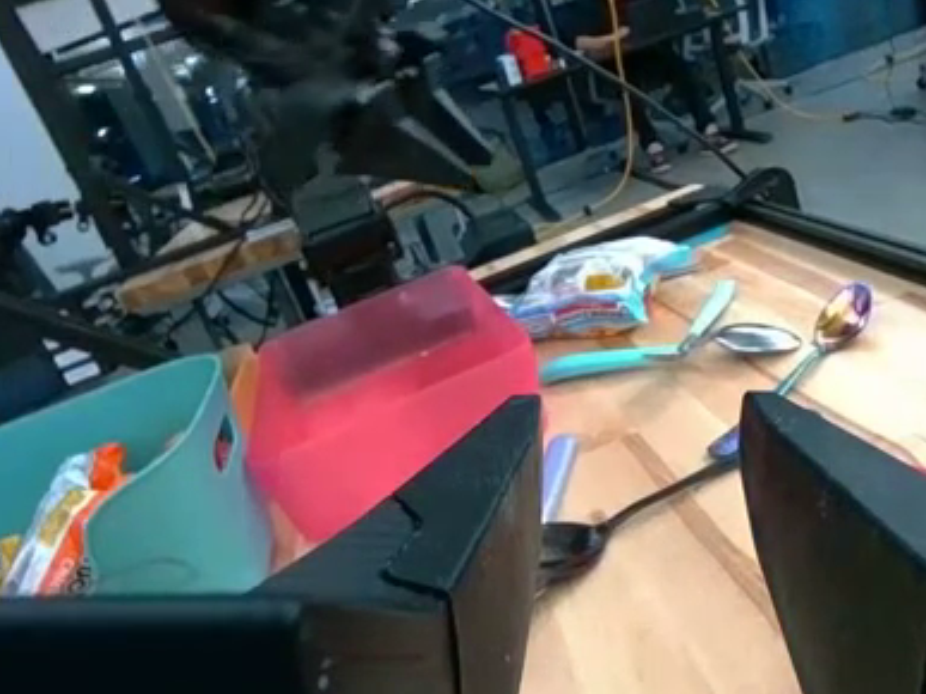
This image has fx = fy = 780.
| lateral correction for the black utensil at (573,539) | left |
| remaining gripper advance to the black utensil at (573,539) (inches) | 9.0 |
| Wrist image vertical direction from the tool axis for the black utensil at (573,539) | down |
